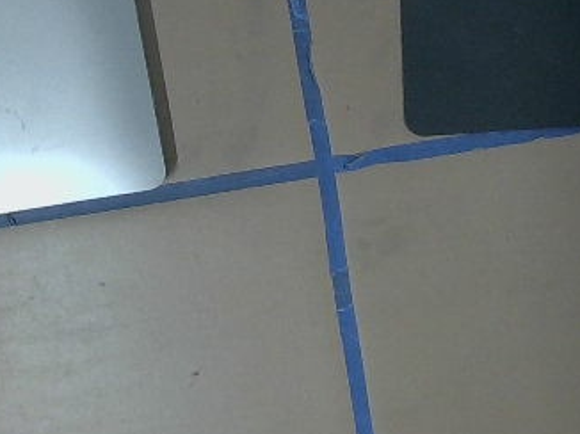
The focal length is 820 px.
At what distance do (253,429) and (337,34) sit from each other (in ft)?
0.781

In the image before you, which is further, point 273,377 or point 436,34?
point 273,377

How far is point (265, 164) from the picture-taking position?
18.37 inches

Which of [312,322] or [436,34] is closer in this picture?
[436,34]

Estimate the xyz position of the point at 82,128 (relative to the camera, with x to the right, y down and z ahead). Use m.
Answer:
(-0.114, -0.049, 0.455)

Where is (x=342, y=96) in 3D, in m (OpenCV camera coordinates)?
(0.029, -0.067, 0.459)

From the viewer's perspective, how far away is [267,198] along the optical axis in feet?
1.543

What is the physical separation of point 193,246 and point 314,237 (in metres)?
0.070

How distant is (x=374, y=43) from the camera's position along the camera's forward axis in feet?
1.487

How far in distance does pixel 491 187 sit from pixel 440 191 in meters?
0.030

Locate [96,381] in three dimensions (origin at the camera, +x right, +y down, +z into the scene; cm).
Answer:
(-11.4, 9.7, 49.1)

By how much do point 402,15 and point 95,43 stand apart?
0.554 ft

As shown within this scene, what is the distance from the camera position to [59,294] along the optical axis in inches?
18.89

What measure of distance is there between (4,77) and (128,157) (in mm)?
79

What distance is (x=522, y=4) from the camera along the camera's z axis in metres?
0.448

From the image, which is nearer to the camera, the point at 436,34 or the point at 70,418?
the point at 436,34

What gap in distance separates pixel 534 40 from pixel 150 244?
245mm

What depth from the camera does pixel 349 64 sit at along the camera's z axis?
456 millimetres

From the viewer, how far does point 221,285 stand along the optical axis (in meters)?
0.480

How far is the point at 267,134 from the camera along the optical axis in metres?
0.463

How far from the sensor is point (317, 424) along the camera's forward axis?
1.632 ft
